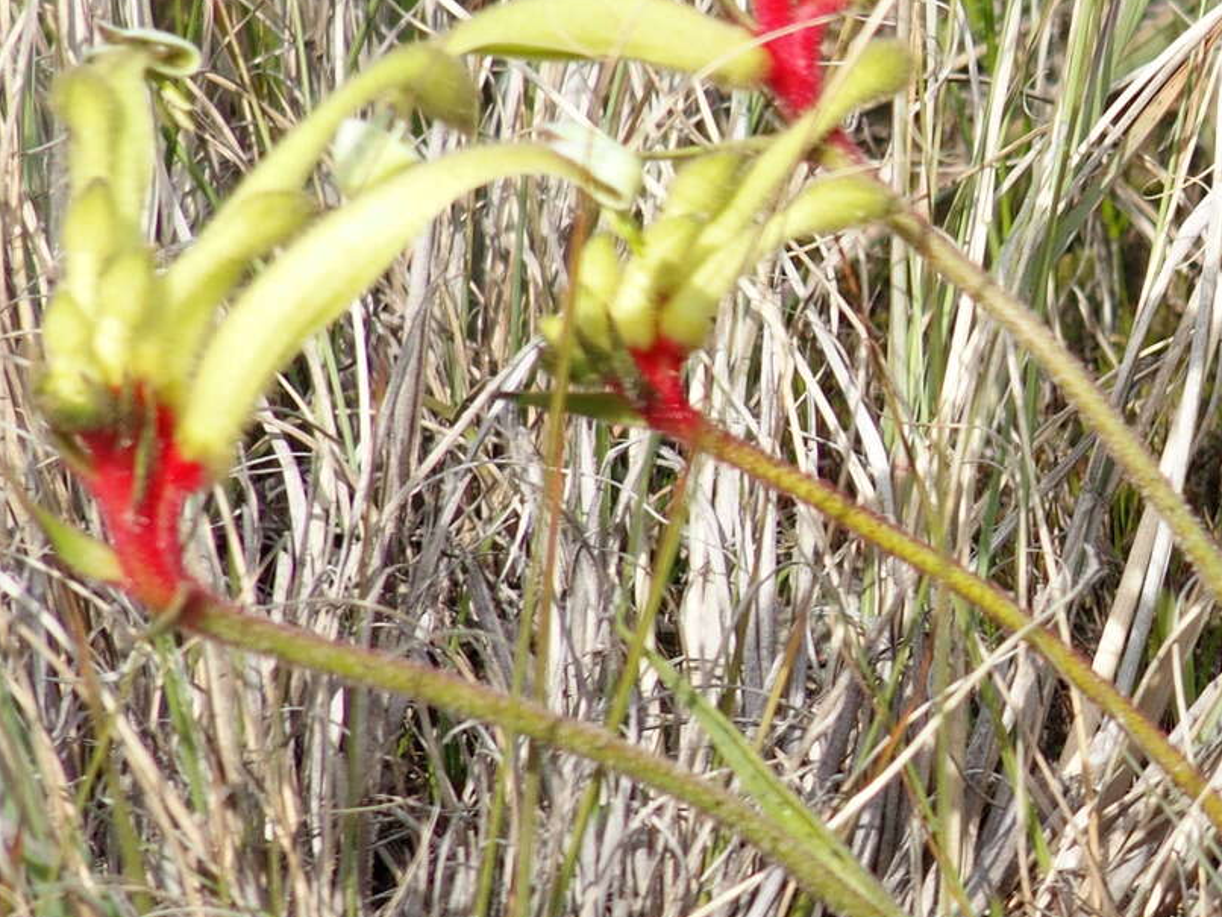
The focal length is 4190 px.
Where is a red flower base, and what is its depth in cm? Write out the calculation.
Position in the image: (144, 503)
Edge pixels: (147, 402), (166, 613)
Span in the image = sqrt((166 - 147)**2 + (613 - 402)**2) = 212 px
Physical span ~ 2.7 cm
Distance = focal length * physical span / span in the image = 4190 * 2.7 / 212 = 53.4 cm
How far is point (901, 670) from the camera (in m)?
0.747
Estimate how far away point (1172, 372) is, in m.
0.793
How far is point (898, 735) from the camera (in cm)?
72.7
